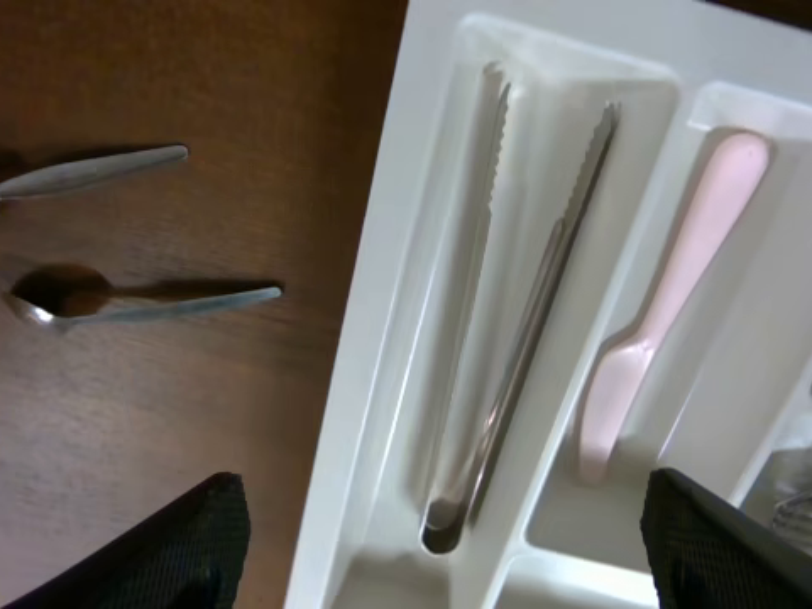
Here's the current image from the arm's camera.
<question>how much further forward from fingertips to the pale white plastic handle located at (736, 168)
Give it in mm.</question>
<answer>~153 millimeters</answer>
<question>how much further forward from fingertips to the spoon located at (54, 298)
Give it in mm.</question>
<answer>~169 millimeters</answer>
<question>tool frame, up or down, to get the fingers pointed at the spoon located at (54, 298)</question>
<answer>down</answer>
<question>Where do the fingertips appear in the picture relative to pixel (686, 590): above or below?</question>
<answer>above</answer>
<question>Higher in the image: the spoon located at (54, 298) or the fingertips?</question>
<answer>the spoon located at (54, 298)</answer>
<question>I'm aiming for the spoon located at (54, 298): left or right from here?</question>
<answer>left</answer>
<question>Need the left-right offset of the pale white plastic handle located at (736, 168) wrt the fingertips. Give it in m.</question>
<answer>0.117 meters right</answer>
